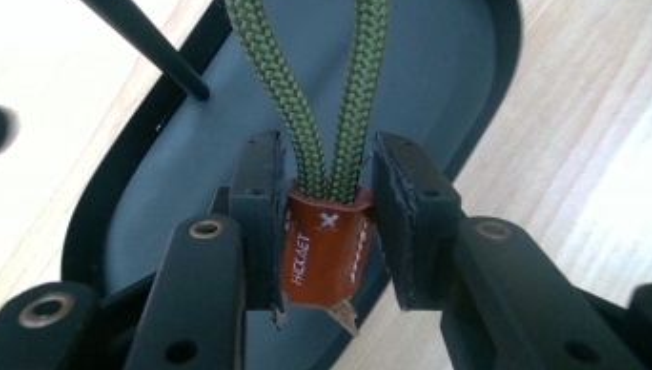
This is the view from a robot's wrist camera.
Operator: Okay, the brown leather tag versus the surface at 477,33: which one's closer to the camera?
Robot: The brown leather tag
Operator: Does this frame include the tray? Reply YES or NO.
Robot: YES
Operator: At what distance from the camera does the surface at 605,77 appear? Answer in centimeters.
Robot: 23.6 cm
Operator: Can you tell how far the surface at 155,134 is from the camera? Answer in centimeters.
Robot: 23.3 cm
